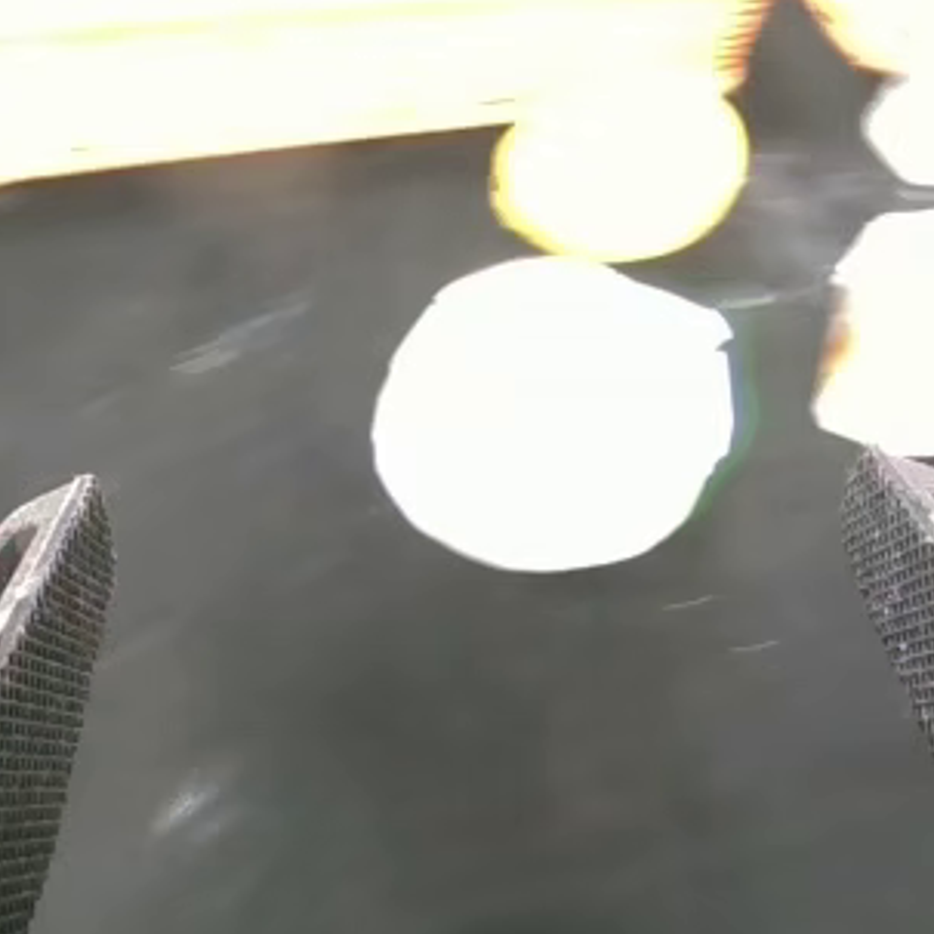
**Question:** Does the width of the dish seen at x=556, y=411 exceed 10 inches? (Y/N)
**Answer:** N

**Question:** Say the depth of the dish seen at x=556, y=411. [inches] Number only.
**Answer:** 13.4

